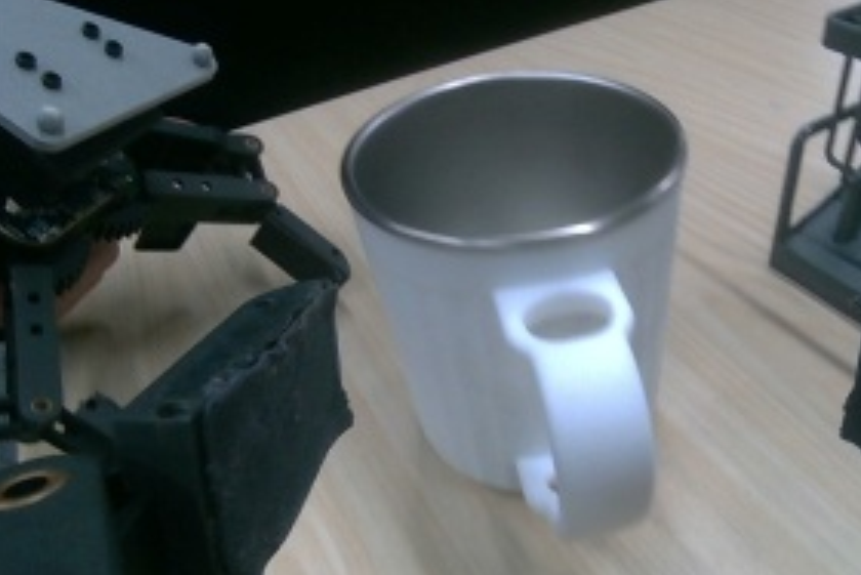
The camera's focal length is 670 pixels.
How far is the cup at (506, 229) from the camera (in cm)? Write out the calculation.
Physical size ≈ 12.5 cm
Edge pixels: (482, 482), (522, 71)
Size in the image = √((522 − 482)² + (482 − 71)²) = 413 px
Depth = focal length × physical size / size in the image = 670 × 12.5 / 413 = 20.3 cm
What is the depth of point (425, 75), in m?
0.46
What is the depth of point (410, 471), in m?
0.22
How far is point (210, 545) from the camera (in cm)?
6.3
